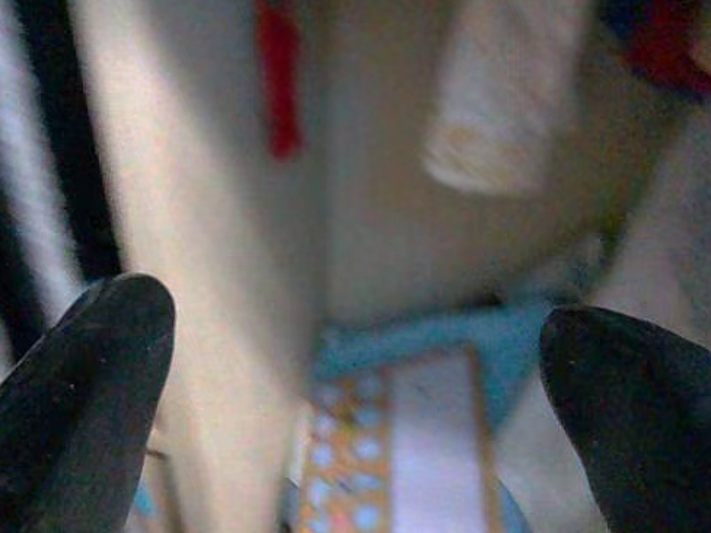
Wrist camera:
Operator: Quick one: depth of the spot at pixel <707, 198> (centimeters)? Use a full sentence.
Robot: The distance between the lens and the spot at pixel <707, 198> is 44.2 cm.
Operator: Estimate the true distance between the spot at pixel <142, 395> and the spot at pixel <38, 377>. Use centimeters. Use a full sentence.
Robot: A string stretched from the spot at pixel <142, 395> to the spot at pixel <38, 377> would measure 2.0 cm.
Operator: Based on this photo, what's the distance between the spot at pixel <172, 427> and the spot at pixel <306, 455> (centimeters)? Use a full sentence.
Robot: Going straight from the spot at pixel <172, 427> to the spot at pixel <306, 455> covers 29.9 cm.
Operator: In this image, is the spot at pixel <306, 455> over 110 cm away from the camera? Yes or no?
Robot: No.
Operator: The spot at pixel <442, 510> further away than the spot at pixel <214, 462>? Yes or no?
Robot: Yes.
